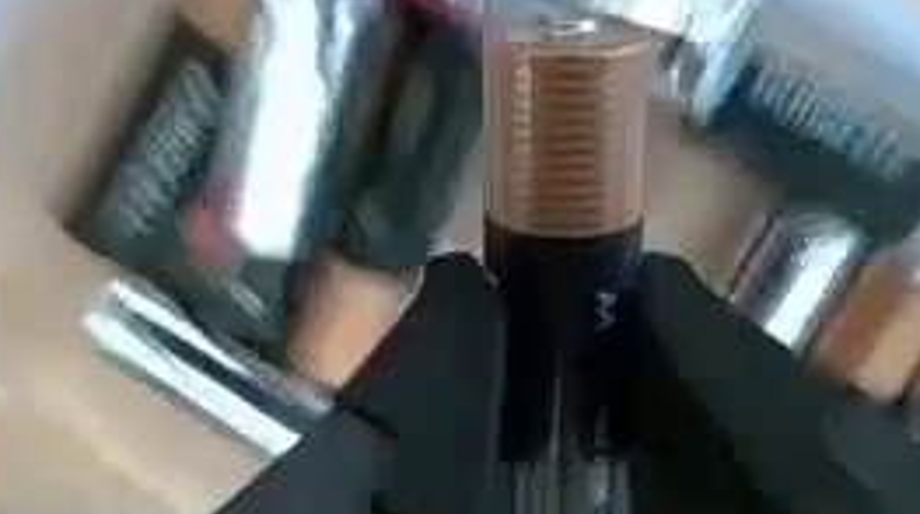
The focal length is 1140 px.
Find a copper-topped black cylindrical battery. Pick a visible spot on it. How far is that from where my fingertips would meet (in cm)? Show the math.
Where the fingertips would meet: at (567, 318), depth ≈ 11.0 cm
Copper-topped black cylindrical battery: at (568, 64), depth ≈ 9.5 cm
Ahead = object depth - fingertip depth = 9.5 - 11.0 = -1.5 cm
Right of the fingertips ≈ -0.1 cm
Down from the fingertips ≈ -2.4 cm
Distance = √(ahead² + right² + down²) = √((-1.5)² + (-0.1)² + (-2.4)²) = 2.8 cm
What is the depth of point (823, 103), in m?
0.157
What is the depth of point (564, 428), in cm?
9.4
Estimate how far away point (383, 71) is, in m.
0.160
